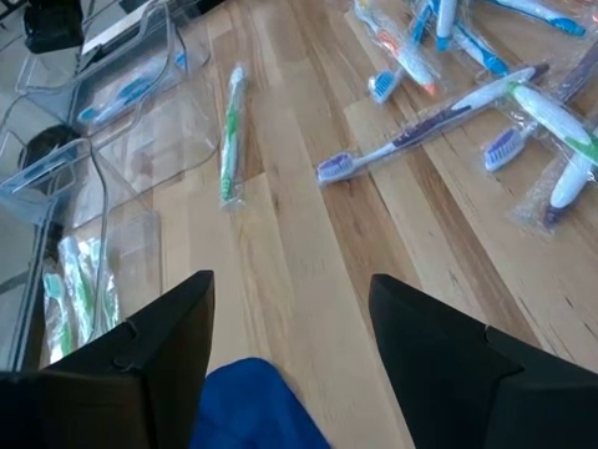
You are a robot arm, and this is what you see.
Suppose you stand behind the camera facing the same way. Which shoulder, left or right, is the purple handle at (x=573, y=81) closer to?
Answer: Right
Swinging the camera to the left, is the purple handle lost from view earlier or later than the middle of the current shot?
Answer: Earlier
